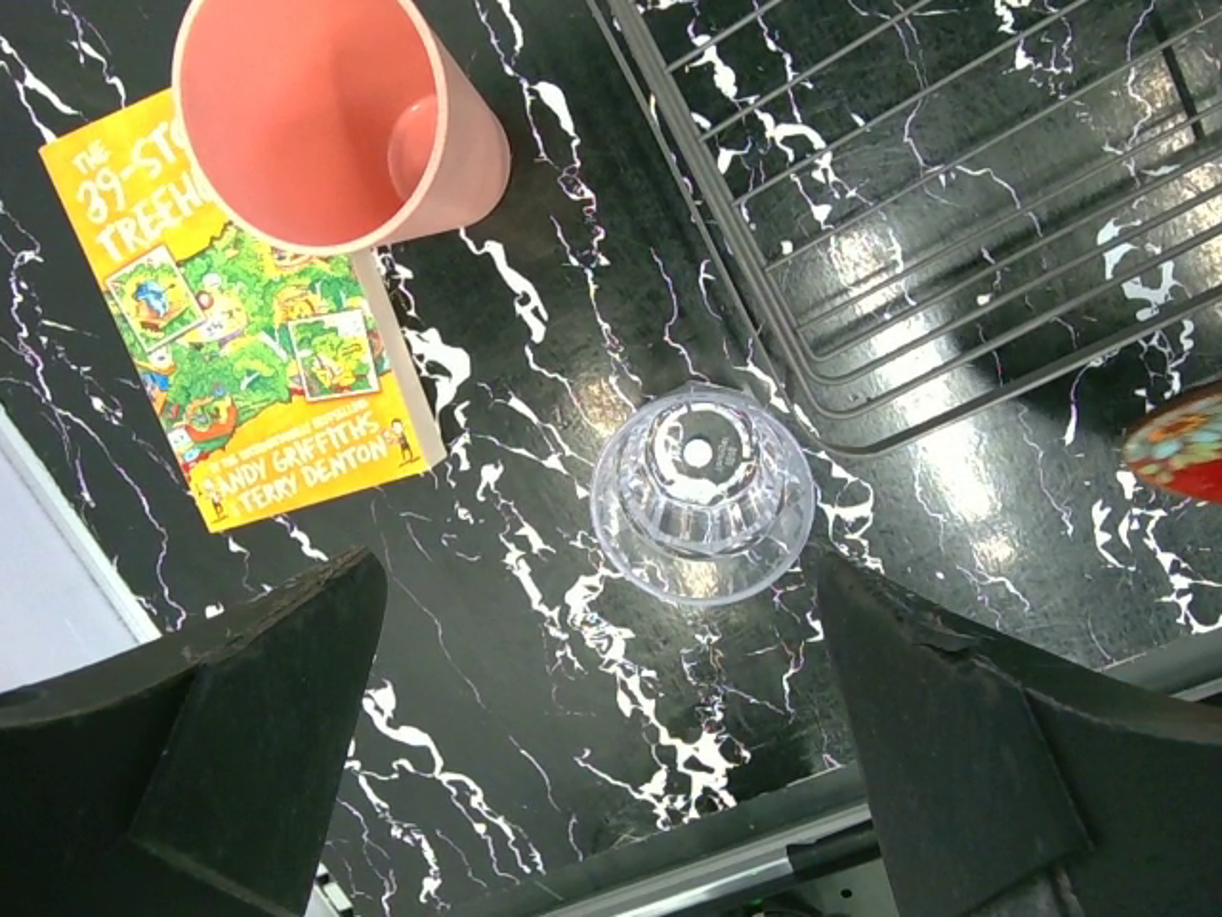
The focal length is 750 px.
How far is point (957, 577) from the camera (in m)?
0.367
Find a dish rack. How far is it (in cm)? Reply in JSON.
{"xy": [1003, 243], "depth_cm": 32.5}
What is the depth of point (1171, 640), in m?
0.361
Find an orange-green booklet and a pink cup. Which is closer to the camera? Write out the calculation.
Orange-green booklet: pixel (270, 354), depth ≈ 35.5 cm
Pink cup: pixel (337, 128), depth ≈ 30.4 cm
Depths: 30.4 < 35.5
Closer: pink cup
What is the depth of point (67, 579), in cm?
43.0
